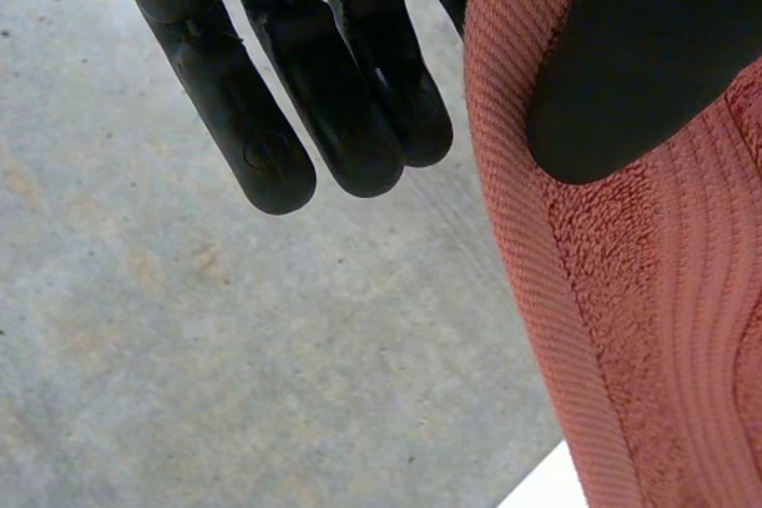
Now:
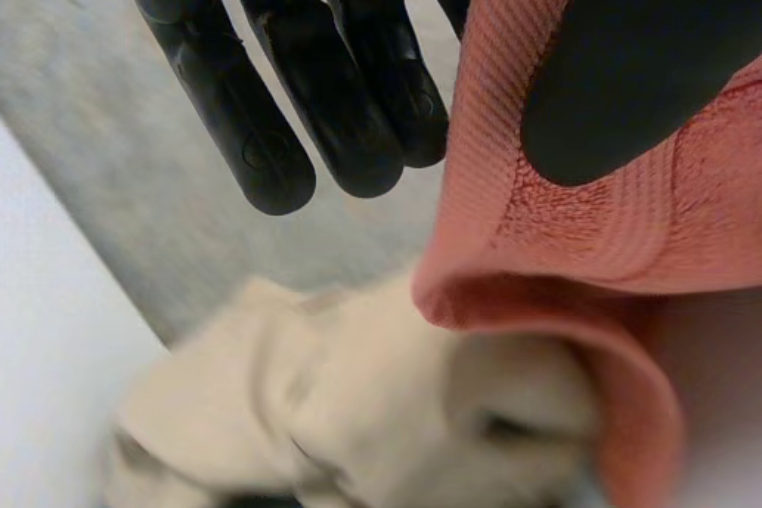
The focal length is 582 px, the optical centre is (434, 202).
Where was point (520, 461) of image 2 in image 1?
out of view
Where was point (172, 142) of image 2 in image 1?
[101, 460]
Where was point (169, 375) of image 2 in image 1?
out of view
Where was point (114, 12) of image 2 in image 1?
[40, 334]
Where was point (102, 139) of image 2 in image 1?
[22, 473]
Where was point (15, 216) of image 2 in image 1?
out of view
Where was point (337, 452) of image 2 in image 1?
out of view
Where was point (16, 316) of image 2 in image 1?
out of view
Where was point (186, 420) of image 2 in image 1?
out of view
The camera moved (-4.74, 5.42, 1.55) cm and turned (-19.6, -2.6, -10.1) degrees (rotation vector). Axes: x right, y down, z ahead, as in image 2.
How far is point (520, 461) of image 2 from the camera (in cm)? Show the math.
In image 1: out of view, so can't triangulate
Depth ≈ 26.3 cm
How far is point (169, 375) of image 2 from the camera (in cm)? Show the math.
In image 1: out of view, so can't triangulate
Depth ≈ 37.1 cm
